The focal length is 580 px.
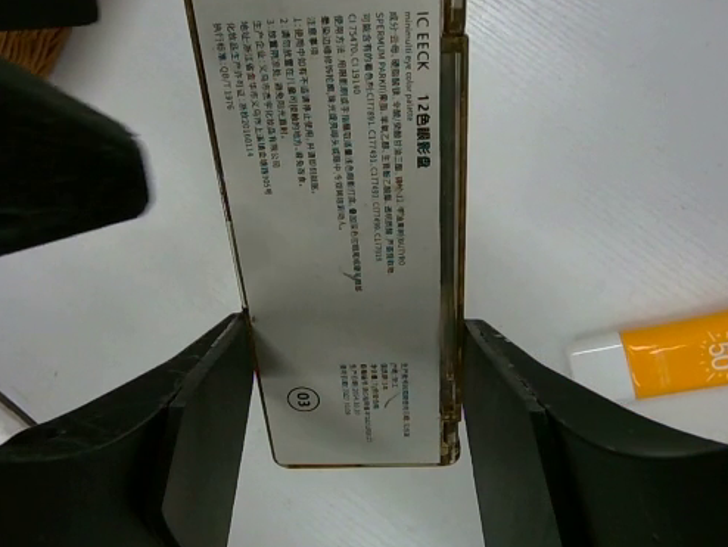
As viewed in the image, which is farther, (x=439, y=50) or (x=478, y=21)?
(x=478, y=21)

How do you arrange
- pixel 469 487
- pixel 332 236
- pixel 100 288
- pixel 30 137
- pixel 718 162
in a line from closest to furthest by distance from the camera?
pixel 30 137 → pixel 332 236 → pixel 718 162 → pixel 469 487 → pixel 100 288

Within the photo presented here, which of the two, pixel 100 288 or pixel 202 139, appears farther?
pixel 100 288

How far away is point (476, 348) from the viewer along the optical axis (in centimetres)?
12.4

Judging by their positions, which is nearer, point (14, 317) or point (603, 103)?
point (603, 103)

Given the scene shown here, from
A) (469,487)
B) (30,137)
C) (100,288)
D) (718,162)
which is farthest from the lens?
(100,288)

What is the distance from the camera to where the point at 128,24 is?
0.337 m

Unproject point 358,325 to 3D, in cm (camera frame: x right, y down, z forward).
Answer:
(-0.1, 1.2, 13.6)

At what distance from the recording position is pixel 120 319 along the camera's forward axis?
1.225 feet

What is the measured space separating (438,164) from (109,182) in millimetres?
62

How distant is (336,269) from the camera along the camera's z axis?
5.03 inches

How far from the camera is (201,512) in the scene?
10.1 cm

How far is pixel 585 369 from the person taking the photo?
299mm

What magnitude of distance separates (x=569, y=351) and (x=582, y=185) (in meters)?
0.087

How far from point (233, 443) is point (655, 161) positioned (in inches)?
9.91

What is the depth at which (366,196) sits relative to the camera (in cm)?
11.9

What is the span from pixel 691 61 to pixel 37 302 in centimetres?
41.2

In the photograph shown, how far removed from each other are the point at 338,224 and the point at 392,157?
0.019m

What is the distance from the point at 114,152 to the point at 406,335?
0.080 meters

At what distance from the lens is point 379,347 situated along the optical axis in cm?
13.9

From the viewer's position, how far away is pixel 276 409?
0.495ft

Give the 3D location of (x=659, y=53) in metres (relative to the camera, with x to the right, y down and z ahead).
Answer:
(0.143, -0.106, 0.276)

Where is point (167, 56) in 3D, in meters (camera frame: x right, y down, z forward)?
(-0.116, -0.128, 0.335)
